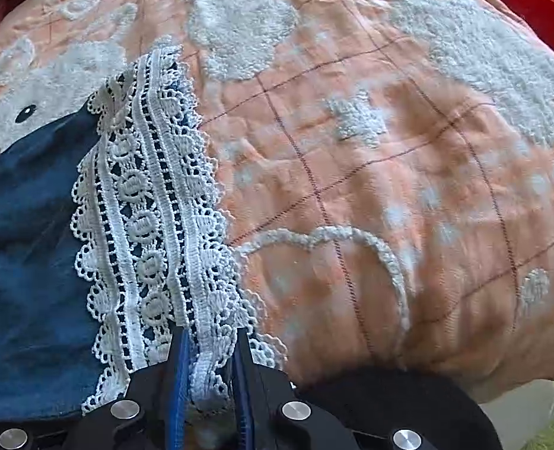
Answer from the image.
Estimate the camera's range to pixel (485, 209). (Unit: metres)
Around 0.142 m.
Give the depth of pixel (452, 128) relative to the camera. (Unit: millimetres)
Around 163 mm.
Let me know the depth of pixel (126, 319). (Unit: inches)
Around 5.4 in.
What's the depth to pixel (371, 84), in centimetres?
Around 18.9 cm.
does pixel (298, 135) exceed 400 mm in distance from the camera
No.
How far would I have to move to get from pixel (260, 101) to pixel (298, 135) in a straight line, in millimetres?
Around 37 mm.
